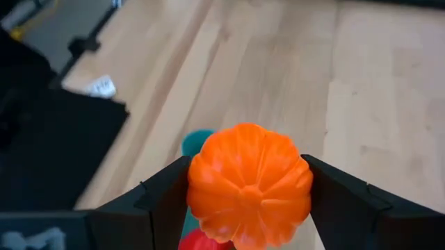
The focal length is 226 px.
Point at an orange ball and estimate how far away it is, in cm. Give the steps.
Position in the image: (248, 184)
Endpoints: (188, 184), (311, 188)
Span in pixels = sqrt((311 - 188)^2 + (188 - 184)^2) = 123 px
Real span: about 4.7 cm
Depth = focal length * real span / span in pixels = 226 * 4.7 / 123 = 8.6 cm
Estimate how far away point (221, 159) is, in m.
0.084
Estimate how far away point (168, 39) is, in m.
0.405
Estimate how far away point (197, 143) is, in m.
0.256
